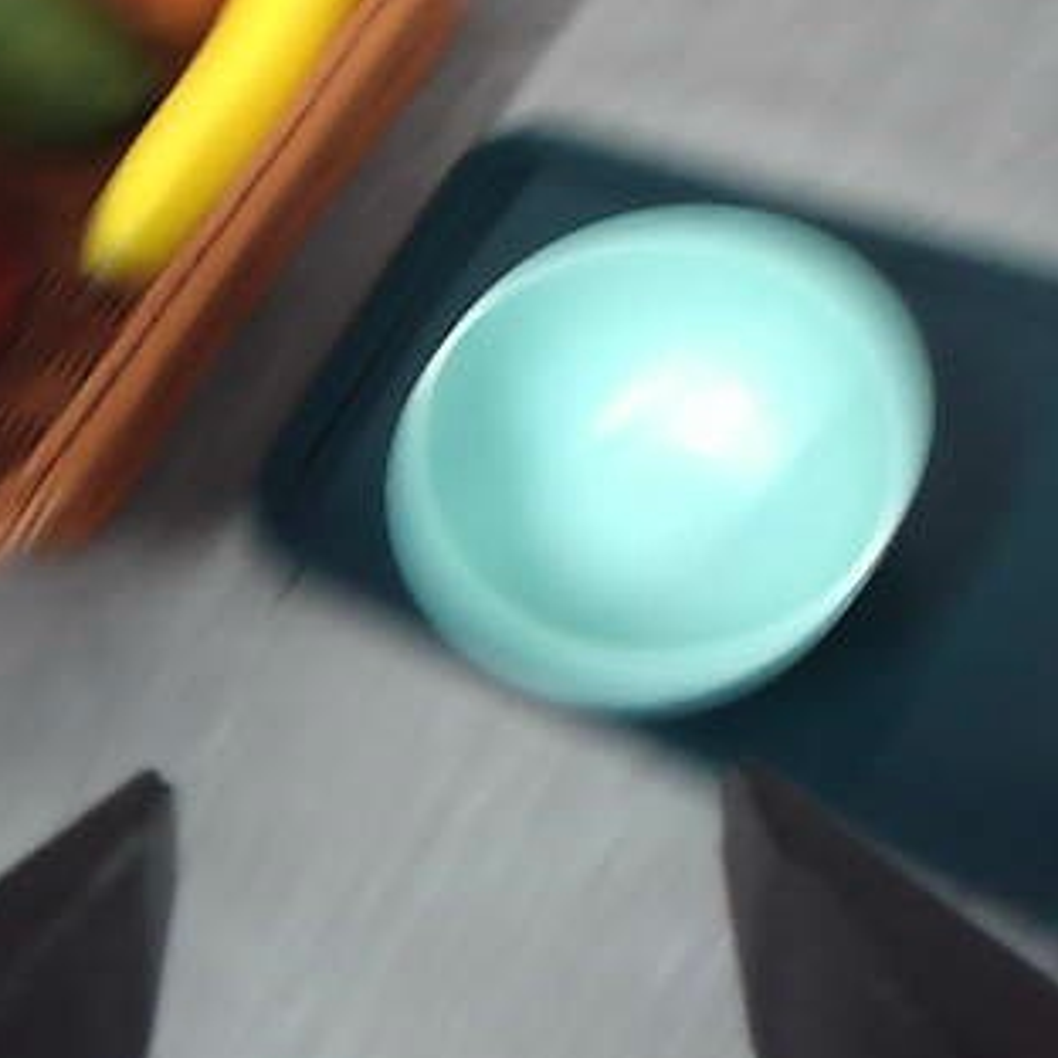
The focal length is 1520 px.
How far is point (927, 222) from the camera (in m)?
0.434
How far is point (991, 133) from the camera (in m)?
0.442
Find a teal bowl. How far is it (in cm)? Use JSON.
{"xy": [659, 456], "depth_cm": 41.2}
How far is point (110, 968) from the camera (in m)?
0.105
